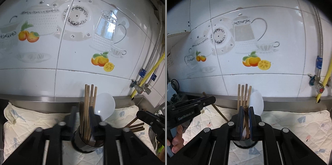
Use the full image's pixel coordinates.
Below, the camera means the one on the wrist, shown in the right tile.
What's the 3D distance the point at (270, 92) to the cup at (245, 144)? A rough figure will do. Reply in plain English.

The real-world distance between the point at (270, 92) and the cup at (245, 144) is approximately 23 cm.

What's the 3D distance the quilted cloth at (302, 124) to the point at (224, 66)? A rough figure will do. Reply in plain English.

The real-world distance between the quilted cloth at (302, 124) and the point at (224, 66) is approximately 45 cm.

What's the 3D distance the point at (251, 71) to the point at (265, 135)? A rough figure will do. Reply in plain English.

The real-world distance between the point at (251, 71) and the point at (265, 135) is approximately 25 cm.

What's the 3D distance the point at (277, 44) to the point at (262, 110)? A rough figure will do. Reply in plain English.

The real-world distance between the point at (277, 44) and the point at (262, 110) is approximately 21 cm.

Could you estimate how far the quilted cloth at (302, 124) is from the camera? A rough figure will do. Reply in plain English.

Seen from the camera, the quilted cloth at (302, 124) lies at a depth of 27 cm.

